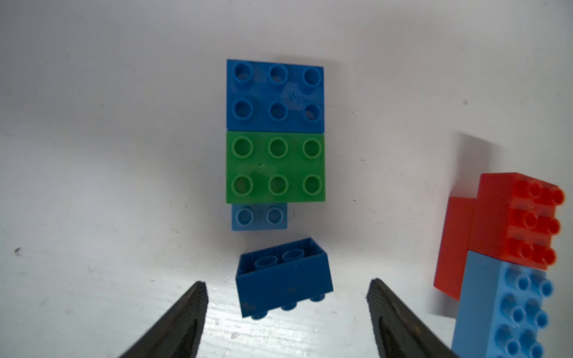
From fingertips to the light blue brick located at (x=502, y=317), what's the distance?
12.1 centimeters

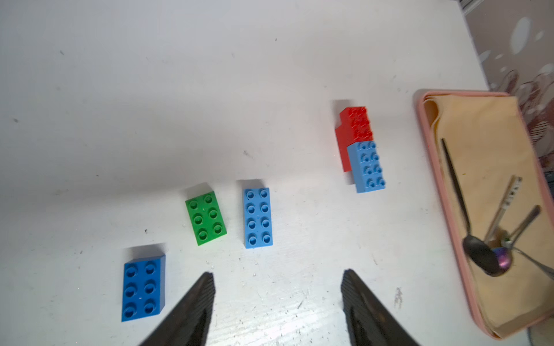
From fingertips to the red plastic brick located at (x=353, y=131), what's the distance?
22.2 centimeters

